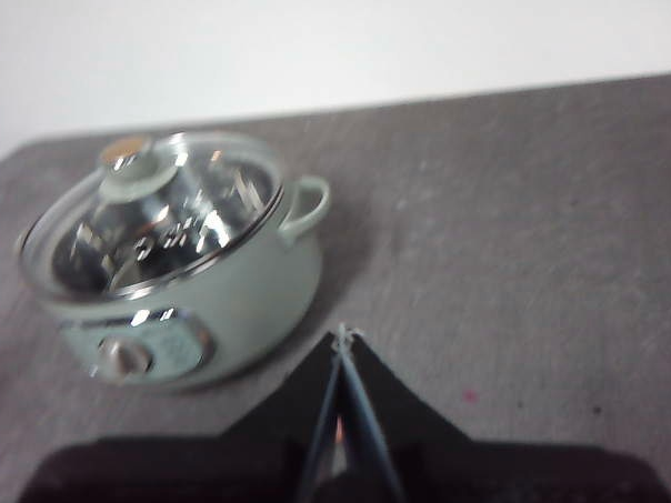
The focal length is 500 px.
sideways move to the lid: left: 210 mm
the pot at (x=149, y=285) lateral side relative to the gripper: left
TCP approach distance the lid: 378 mm
the pot forward distance from tips along the tool axis: 211 mm
